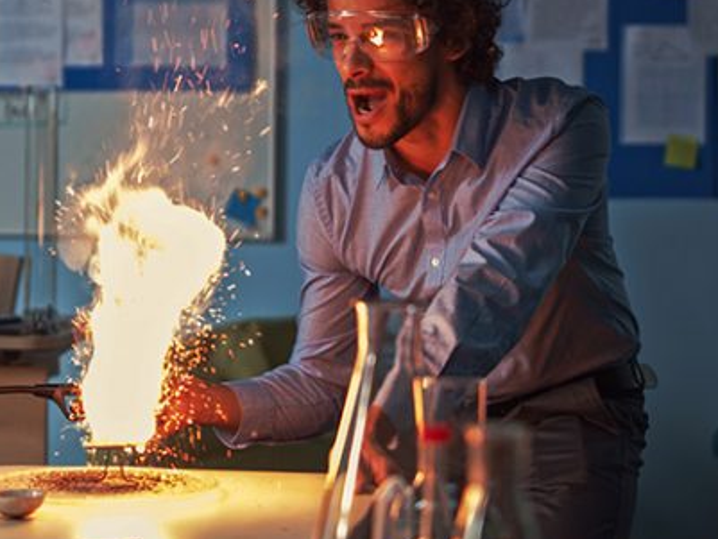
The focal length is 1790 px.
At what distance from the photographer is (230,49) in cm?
501

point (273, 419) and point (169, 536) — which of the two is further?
point (273, 419)

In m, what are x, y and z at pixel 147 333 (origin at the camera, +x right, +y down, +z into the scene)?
(-0.31, 0.10, 2.66)

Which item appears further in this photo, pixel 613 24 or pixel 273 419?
pixel 613 24

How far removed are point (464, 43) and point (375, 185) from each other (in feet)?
0.92

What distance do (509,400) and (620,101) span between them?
225 centimetres

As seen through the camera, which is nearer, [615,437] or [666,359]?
[615,437]

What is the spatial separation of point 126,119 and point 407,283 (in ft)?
7.61

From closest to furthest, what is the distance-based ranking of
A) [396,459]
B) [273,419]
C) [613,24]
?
[396,459] < [273,419] < [613,24]

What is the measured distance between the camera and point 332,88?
4.98 metres

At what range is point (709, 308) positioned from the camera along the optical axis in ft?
16.3

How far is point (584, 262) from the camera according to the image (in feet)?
9.45

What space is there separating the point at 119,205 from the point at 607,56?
6.62 feet

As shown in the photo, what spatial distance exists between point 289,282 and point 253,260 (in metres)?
0.12

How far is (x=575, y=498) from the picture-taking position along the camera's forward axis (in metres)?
2.72

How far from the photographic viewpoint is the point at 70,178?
5064mm

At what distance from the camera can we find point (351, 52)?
293 cm

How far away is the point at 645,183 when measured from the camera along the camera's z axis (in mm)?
4922

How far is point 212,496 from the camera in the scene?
7.89 ft

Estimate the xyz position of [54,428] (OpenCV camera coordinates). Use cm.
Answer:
(-85, 45, 501)

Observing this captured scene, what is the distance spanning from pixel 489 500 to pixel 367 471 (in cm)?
46

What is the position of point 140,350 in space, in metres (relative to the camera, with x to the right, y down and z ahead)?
(-0.32, 0.12, 2.63)

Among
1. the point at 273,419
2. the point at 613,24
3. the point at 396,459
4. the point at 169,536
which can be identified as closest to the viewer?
the point at 396,459
